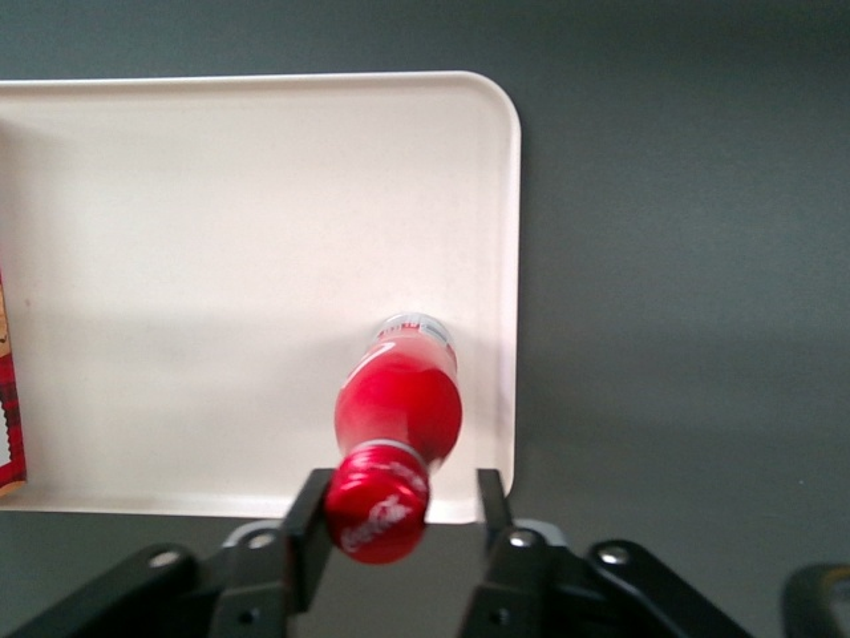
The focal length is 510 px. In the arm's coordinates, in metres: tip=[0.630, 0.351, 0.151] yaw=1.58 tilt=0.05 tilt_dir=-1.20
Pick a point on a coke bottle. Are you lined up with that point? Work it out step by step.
Coke bottle: pixel (397, 406)
Spot straight below the gripper: (398, 495)
Error right in the picture ≈ -0.002 m
Error up in the picture ≈ 0.021 m
Picture right, in the arm's axes = (cos(yaw), sin(yaw)) = (cos(1.58), sin(1.58)) = (-0.009, 1.000)
Picture up, in the arm's axes = (-sin(yaw), cos(yaw)) = (-1.000, -0.009)
Move = error right × picture right + error up × picture up = -0.002 × (-0.009, 1.000) + 0.021 × (-1.000, -0.009) = (-0.021, -0.002) m
New position = tip + move = (0.630, 0.351) + (-0.021, -0.002) = (0.609, 0.349) m
Length of the move = √((-0.021)² + (-0.002)²) = 0.021 m
Lined up (within 0.02 m)? 0.021 ≥ 0.02, so no
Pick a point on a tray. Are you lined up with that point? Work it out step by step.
Tray: pixel (199, 239)
Spot straight below the gripper: (398, 495)
Error right in the picture ≈ -0.136 m
Error up in the picture ≈ 0.080 m
Picture right, in the arm's axes = (cos(yaw), sin(yaw)) = (cos(1.58), sin(1.58)) = (-0.009, 1.000)
Picture up, in the arm's axes = (-sin(yaw), cos(yaw)) = (-1.000, -0.009)
Move = error right × picture right + error up × picture up = -0.136 × (-0.009, 1.000) + 0.080 × (-1.000, -0.009) = (-0.079, -0.137) m
New position = tip + move = (0.630, 0.351) + (-0.079, -0.137) = (0.551, 0.214) m
Length of the move = √((-0.079)² + (-0.137)²) = 0.158 m
Lined up (within 0.02 m)? 0.158 ≥ 0.02, so no
